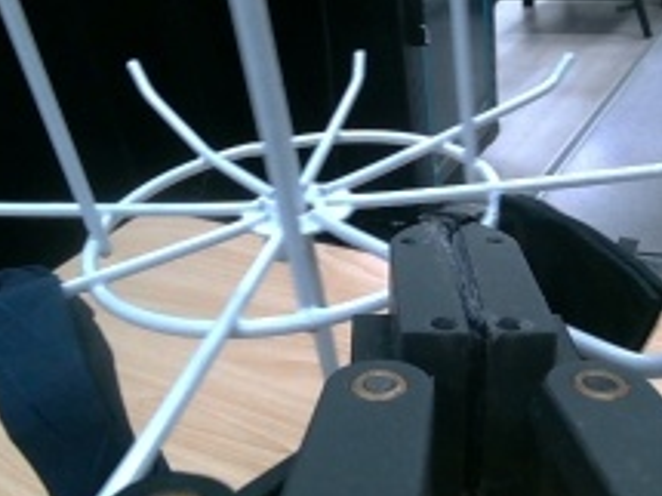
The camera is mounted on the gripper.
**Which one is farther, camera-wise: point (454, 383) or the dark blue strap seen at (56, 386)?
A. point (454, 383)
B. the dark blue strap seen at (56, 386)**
B

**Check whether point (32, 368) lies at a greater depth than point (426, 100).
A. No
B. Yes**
A

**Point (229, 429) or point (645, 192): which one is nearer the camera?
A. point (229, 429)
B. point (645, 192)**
A

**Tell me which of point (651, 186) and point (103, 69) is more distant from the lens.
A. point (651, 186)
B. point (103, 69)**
A

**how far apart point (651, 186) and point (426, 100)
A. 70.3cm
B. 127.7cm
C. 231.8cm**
A

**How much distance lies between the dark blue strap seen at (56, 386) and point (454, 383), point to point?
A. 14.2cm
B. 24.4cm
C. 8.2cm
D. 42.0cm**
C

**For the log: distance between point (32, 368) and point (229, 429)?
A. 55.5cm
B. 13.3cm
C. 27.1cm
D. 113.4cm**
C

